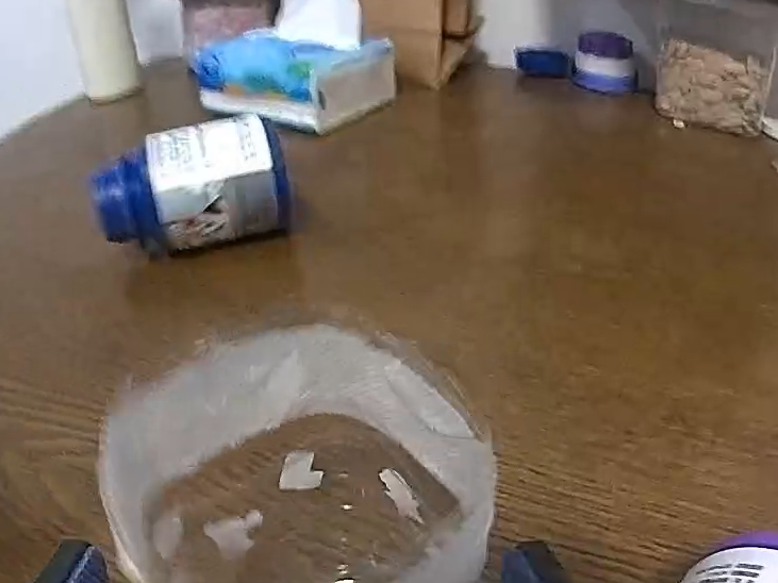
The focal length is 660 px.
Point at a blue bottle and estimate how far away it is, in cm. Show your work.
Position in the image: (198, 185)
Endpoints: (93, 209), (286, 166)
Span in pixels = sqrt((286 - 93)**2 + (209 - 166)**2) = 198 px
Real span ~ 10.1 cm
Depth = focal length * real span / span in pixels = 660 * 10.1 / 198 = 33.7 cm
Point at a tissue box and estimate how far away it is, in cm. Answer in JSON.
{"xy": [352, 84], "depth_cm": 46.2}
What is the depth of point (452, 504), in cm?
20.5
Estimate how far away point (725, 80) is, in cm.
40.4
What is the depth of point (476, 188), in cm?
37.1
